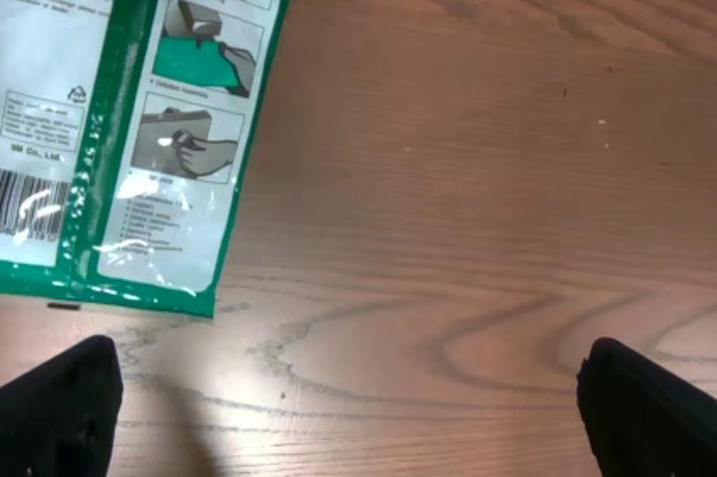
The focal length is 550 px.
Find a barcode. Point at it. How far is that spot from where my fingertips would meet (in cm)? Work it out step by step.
Where the fingertips would meet: at (340, 368), depth ≈ 9.5 cm
Barcode: at (24, 200), depth ≈ 26.6 cm
Forward = object depth − fingertip depth = 26.6 − 9.5 = 17.1 cm
Right of the fingertips ≈ -15.6 cm
Down from the fingertips ≈ -2.1 cm
Straight-line distance = √(forward² + right² + down²) = √(17.1² + (-15.6)² + (-2.1)²) = 23.2 cm
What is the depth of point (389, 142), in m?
0.33
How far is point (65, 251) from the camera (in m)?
0.28
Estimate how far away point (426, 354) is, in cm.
37.3
